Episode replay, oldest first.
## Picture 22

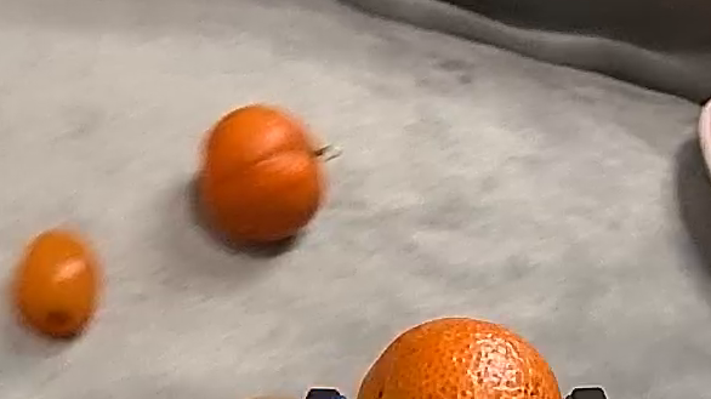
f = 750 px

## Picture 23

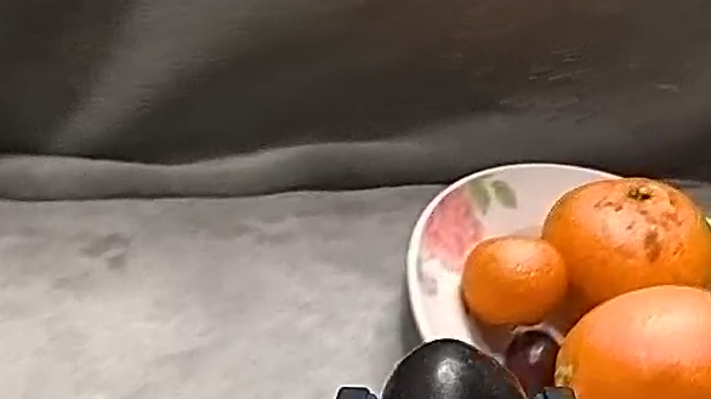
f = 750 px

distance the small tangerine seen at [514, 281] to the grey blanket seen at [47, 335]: 162 mm
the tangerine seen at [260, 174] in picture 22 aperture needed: 38 mm
